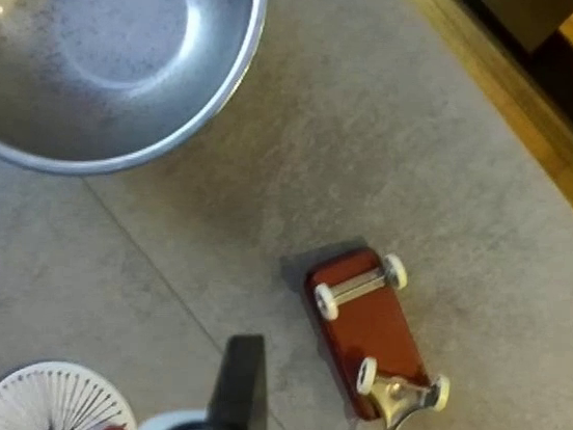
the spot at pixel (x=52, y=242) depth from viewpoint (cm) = 48.5
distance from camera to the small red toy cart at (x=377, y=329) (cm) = 44.1
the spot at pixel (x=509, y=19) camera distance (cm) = 103.0
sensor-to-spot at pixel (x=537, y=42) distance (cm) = 101.8
